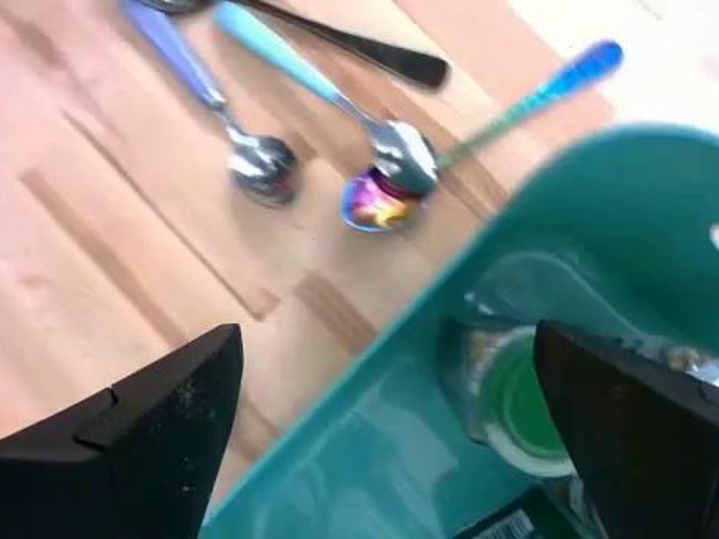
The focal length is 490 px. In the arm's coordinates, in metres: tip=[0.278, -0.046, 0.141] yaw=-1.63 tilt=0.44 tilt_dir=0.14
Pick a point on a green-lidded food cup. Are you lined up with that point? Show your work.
Green-lidded food cup: pixel (523, 403)
Where the gripper would land: (400, 320)
Gap right in the image ≈ 0.038 m
Gap up in the image ≈ -0.021 m
Image right, in the arm's axes = (cos(yaw), sin(yaw)) = (cos(-1.63), sin(-1.63)) = (-0.059, -0.998)
Image up, in the arm's axes = (-sin(yaw), cos(yaw)) = (0.998, -0.059)
Move = gap right * image right + gap up * image up = 0.038 * (-0.059, -0.998) + (-0.021) * (0.998, -0.059) = (-0.023, -0.037) m
Target = tip + move = (0.278, -0.046) + (-0.023, -0.037) = (0.255, -0.083) m
Length of the move = sqrt((-0.023)^2 + (-0.037)^2) = 0.044 m
Lined up (within 0.02 m)? 0.044 >= 0.02, so no
